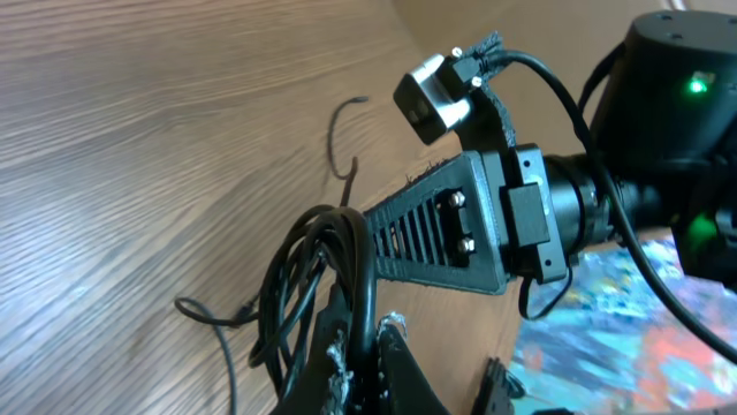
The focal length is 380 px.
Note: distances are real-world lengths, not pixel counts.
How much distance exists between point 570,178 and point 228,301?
328 mm

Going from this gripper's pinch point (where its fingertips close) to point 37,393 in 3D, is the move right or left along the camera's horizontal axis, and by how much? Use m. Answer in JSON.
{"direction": "left", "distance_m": 0.235}

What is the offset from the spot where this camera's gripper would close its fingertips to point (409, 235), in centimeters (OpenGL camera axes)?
(1.9, 2.1, -7.6)

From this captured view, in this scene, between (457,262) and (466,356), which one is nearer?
(457,262)

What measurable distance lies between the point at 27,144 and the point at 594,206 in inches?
16.52

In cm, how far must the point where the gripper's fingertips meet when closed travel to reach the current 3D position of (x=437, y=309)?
54.8

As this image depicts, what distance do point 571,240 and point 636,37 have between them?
0.101 m

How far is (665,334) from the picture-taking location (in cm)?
94.5

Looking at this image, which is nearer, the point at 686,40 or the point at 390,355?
the point at 390,355

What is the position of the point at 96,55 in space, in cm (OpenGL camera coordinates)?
(-27.1, 15.1, -36.6)

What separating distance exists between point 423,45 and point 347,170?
0.500 m

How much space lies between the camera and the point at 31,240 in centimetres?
28.7

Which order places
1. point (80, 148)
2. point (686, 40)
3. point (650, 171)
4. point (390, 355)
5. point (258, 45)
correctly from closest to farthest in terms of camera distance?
point (390, 355), point (686, 40), point (650, 171), point (80, 148), point (258, 45)

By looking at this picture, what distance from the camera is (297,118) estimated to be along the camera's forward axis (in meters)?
0.534

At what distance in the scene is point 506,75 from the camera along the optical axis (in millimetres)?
840

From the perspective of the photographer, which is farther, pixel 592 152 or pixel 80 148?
pixel 80 148

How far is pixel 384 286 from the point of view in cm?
54.4

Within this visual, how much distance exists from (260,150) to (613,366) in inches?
44.76

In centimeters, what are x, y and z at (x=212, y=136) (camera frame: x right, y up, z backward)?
(-18.0, 8.3, -42.8)

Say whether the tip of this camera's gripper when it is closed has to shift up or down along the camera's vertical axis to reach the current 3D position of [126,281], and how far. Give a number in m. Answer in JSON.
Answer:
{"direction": "down", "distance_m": 0.030}

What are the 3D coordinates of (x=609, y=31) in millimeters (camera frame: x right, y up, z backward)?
(463, 341, -713)

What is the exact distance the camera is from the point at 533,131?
0.863m

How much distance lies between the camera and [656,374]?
3.274 ft

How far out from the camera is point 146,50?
406 mm

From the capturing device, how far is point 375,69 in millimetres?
725

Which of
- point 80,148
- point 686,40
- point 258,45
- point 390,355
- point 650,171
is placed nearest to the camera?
point 390,355

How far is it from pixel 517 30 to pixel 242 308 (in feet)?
2.533
